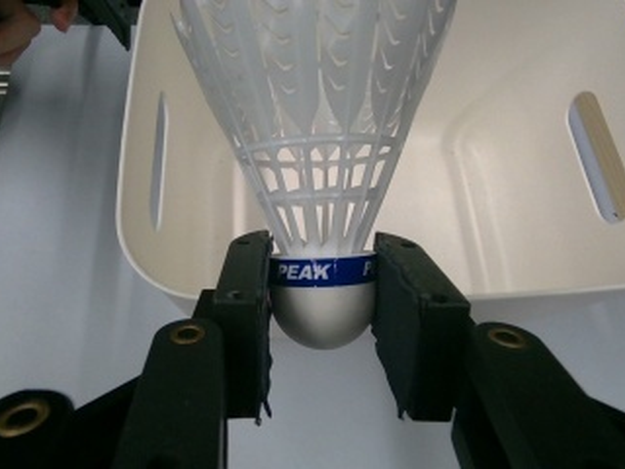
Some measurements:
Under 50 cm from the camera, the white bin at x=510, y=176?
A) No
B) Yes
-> B
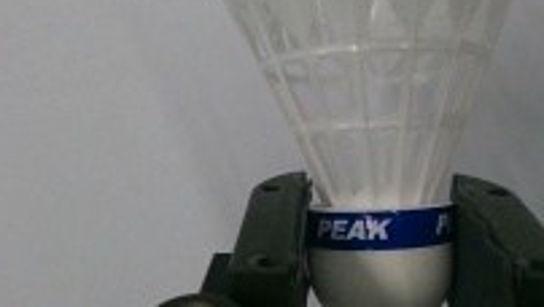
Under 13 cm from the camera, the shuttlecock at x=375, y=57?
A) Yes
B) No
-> A
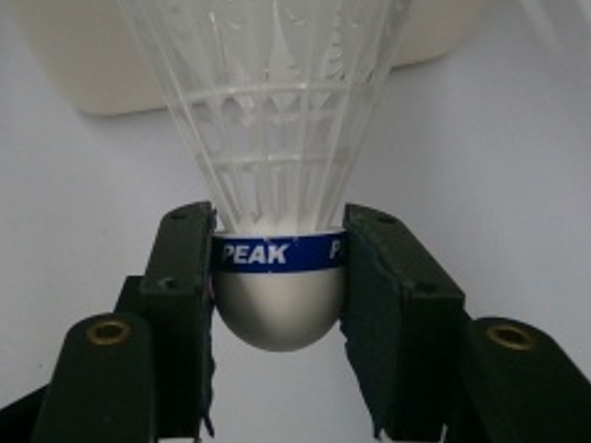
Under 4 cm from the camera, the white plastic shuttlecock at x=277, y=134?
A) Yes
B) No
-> B
